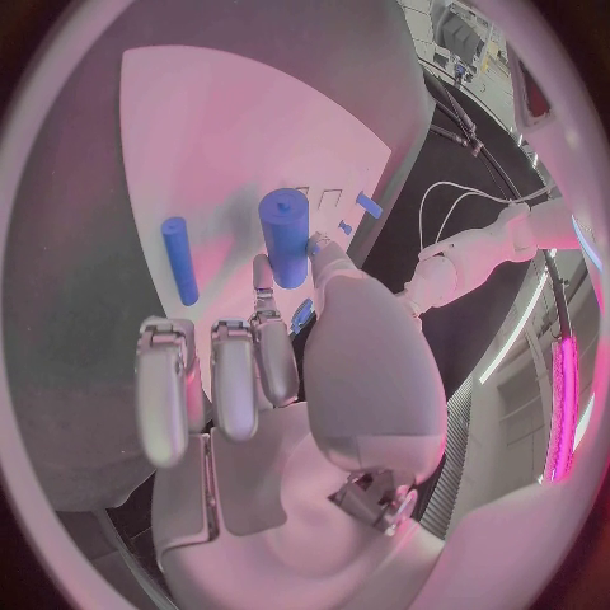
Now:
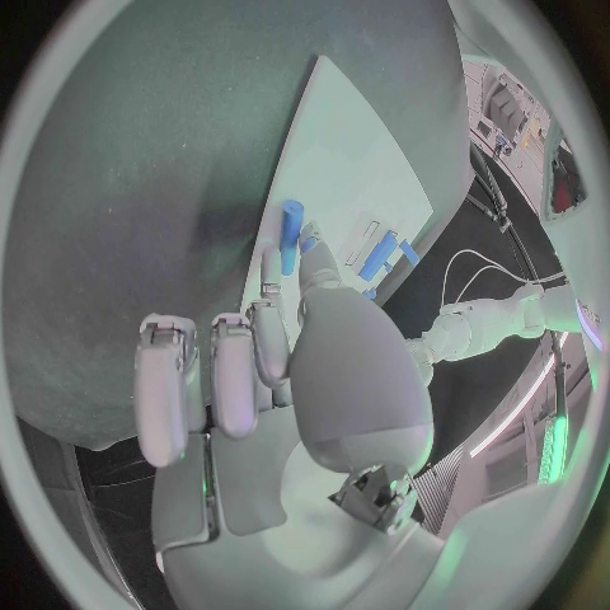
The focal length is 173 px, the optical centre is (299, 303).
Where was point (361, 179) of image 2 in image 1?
[262, 149]
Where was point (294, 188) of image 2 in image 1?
[165, 211]
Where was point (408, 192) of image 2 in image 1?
[347, 138]
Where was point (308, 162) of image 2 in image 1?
[167, 173]
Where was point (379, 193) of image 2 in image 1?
[300, 154]
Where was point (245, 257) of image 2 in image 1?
[155, 301]
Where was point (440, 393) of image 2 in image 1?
[437, 332]
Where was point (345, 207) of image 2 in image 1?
[253, 192]
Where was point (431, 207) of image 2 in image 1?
[387, 148]
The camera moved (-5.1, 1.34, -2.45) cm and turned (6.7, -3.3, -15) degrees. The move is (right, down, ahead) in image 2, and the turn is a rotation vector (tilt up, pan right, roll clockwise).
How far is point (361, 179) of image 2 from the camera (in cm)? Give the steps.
Same point in image 1: (262, 149)
Lens distortion: too large to triangulate
Estimated depth ≈ 12.7 cm
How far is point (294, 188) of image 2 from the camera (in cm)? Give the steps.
Same point in image 1: (165, 211)
Lens distortion: too large to triangulate
Estimated depth ≈ 10.2 cm
